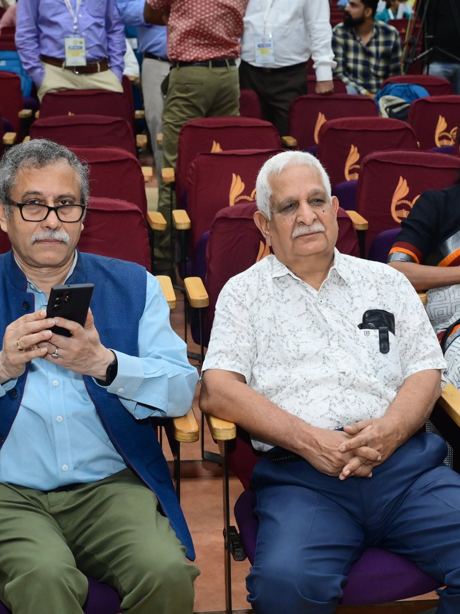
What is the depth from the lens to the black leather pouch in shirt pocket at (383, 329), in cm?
223.6
